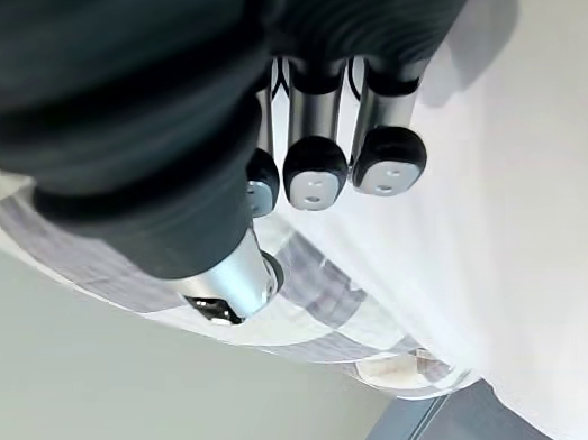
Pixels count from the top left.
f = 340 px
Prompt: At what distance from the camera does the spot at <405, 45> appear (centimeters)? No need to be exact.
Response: 7 cm

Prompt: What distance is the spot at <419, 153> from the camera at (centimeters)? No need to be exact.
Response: 10 cm

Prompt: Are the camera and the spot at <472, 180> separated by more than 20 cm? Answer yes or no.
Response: no

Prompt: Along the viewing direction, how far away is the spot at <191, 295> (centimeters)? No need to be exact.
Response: 9 cm

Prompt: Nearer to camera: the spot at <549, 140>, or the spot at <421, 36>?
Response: the spot at <421, 36>

